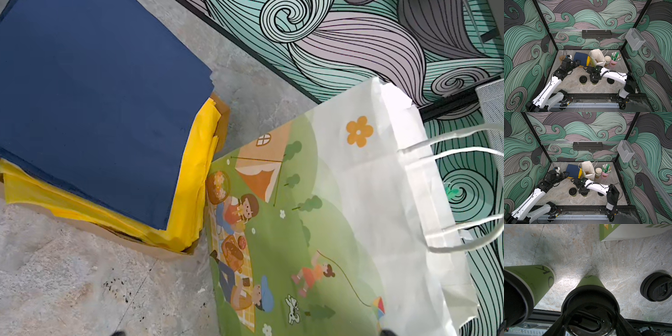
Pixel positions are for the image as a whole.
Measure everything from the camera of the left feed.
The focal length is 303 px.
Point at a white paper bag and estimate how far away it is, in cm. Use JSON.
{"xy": [319, 228], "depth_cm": 29.4}
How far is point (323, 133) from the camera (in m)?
0.30
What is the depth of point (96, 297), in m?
0.30
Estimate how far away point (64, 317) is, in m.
0.28
